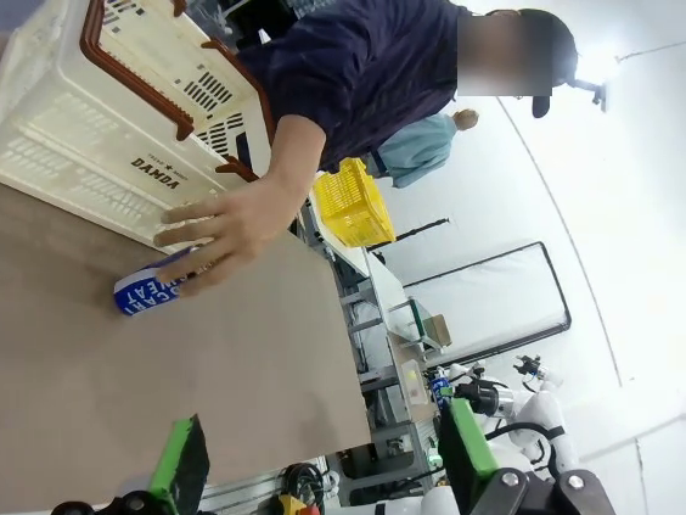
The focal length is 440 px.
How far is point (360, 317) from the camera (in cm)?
429.1
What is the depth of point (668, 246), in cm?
337.4
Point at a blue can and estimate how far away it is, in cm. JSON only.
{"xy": [139, 292], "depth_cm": 51.7}
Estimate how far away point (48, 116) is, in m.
0.34
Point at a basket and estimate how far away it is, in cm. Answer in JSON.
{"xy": [352, 207], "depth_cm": 165.2}
